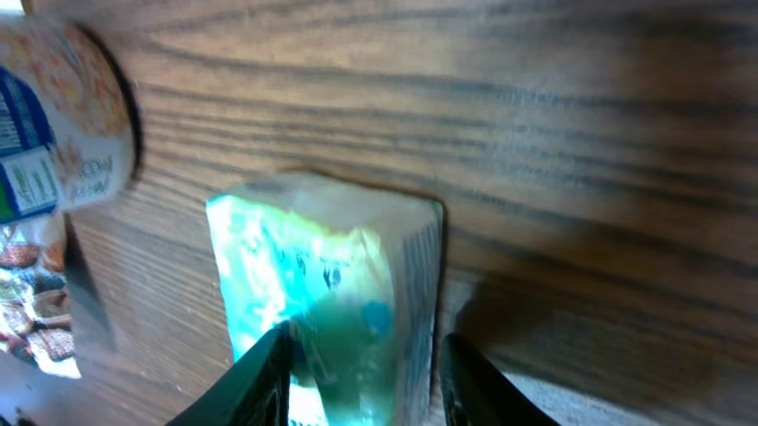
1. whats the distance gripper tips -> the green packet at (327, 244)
Distance is 33 mm.
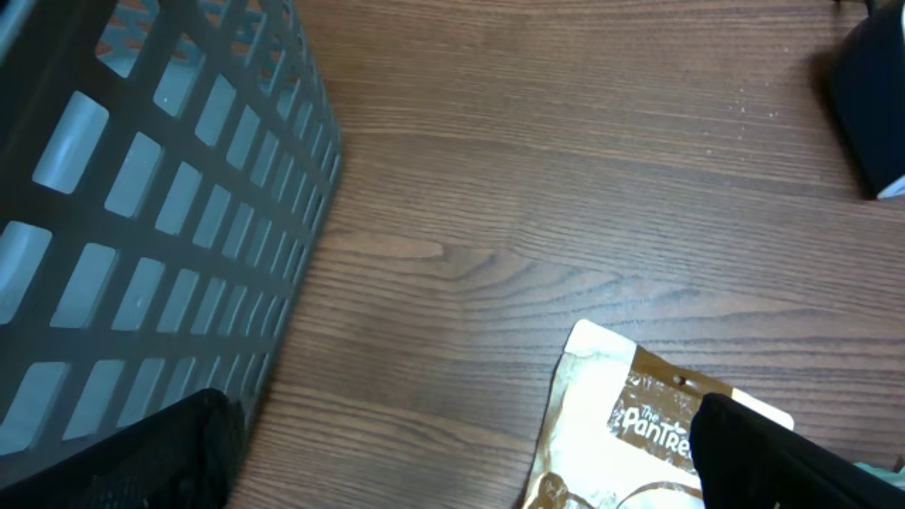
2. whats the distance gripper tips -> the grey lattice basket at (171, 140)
Distance is 143 mm.
